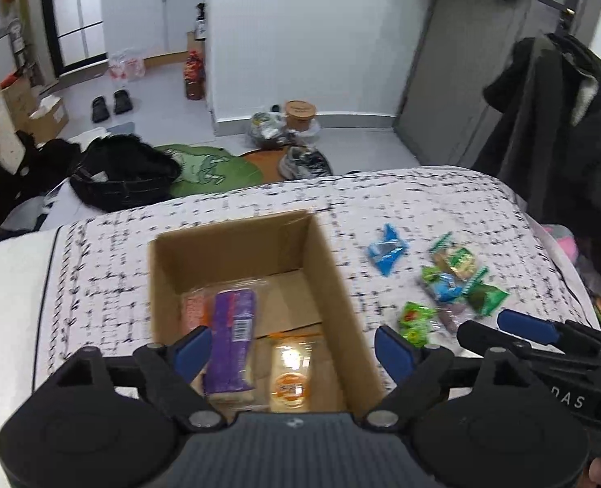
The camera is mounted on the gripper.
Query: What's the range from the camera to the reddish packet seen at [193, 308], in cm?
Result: The reddish packet seen at [193, 308] is at a depth of 28.5 cm.
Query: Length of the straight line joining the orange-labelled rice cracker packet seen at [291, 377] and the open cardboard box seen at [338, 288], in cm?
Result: Going straight from the orange-labelled rice cracker packet seen at [291, 377] to the open cardboard box seen at [338, 288] covers 9.0 cm.
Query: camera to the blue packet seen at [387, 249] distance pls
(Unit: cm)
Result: The distance from the camera to the blue packet seen at [387, 249] is 35.6 cm.
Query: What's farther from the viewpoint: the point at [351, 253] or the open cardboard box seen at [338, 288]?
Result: Seen from the camera, of the point at [351, 253] and the open cardboard box seen at [338, 288] the further one is the point at [351, 253].
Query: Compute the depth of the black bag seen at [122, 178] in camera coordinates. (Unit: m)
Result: Along the camera's viewing axis, the black bag seen at [122, 178] is 0.817 m out.
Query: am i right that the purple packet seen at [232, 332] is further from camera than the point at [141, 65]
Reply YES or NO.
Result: NO
